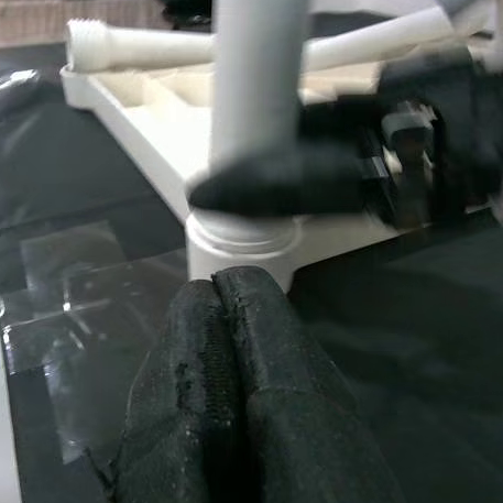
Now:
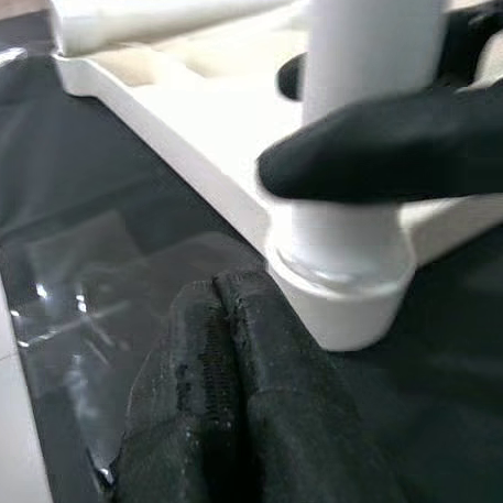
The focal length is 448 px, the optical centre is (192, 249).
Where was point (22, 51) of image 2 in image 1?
[35, 73]
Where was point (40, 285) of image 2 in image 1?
[28, 277]
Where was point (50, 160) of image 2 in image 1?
[49, 170]
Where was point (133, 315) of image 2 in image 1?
[113, 310]
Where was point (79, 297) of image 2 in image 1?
[65, 291]
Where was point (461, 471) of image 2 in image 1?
[397, 462]
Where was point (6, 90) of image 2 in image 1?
[14, 106]
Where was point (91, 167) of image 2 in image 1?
[88, 180]
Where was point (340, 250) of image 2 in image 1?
moved
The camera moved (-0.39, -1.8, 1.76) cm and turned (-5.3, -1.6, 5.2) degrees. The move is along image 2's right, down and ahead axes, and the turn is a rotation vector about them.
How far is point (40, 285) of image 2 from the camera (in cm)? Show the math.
Match in image 1: (28, 277)
Lens distortion: small
Corrected for the turn = (28, 277) rotated by (5.3, 1.6, -5.2) degrees = (44, 250)
Shift in y = 250 - 285 = -35 px
Pixels from centre = 250 - 249 = 1 px
Depth = (focal length · move down - pixels from centre · move ahead) / shift = (448 · (-1.8) - 1 · 1.76) / (-35) = (-806.4 - 1.76) / (-35) = -808.16 / (-35) = 23.1 cm
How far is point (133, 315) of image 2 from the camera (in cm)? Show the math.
Match in image 1: (113, 310)
Lens distortion: small
Corrected for the turn = (113, 310) rotated by (5.3, 1.6, -5.2) degrees = (130, 274)
Shift in y = 274 - 315 = -41 px
Pixels from centre = 274 - 249 = 25 px
Depth = (focal length · move down - pixels from centre · move ahead) / shift = (448 · (-1.8) - 25 · 1.76) / (-41) = (-806.4 - 44) / (-41) = -850.4 / (-41) = 20.7 cm
